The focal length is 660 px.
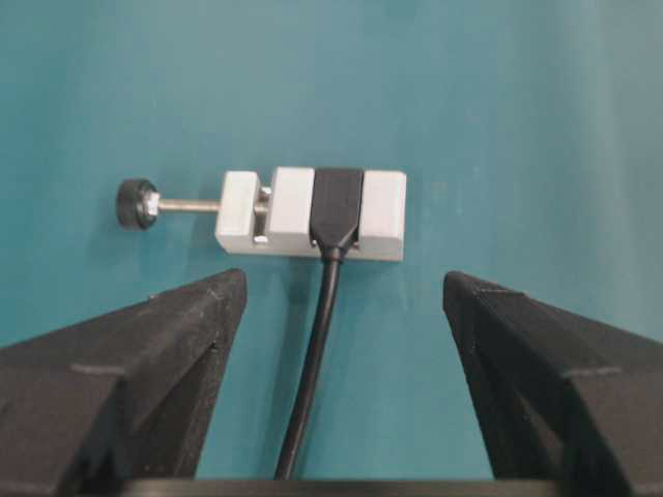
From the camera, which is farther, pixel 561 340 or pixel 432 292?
pixel 432 292

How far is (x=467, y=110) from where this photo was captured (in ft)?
0.89

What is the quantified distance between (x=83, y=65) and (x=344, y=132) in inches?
5.06

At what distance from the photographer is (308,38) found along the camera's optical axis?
0.29 m

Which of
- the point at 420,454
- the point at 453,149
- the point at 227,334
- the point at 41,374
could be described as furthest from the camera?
the point at 453,149

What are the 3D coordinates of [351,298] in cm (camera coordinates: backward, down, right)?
(-24.2, 1.9, 1.1)

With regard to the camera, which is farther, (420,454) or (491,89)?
(491,89)

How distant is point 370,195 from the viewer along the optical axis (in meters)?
0.23

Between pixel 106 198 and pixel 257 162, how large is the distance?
0.06m

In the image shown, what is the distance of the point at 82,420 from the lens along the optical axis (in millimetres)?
90

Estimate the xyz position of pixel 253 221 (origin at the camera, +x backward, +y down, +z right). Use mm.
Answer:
(-243, -9, -25)

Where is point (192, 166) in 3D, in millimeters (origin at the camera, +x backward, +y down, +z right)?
(-274, -33, -53)

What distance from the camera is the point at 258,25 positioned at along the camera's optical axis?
302 millimetres

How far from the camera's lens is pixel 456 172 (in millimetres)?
259

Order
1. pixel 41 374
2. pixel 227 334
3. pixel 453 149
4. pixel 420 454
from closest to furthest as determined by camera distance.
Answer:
pixel 41 374
pixel 227 334
pixel 420 454
pixel 453 149

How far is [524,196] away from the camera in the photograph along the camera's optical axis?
25.1 cm

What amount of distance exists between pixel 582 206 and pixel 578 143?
2.8 centimetres

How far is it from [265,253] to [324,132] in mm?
60

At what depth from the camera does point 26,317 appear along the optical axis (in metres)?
0.25

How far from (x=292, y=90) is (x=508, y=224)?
0.354ft

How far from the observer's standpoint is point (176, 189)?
0.887 feet

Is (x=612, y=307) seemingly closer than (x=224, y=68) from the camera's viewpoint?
Yes

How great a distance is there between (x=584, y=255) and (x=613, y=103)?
2.73 inches
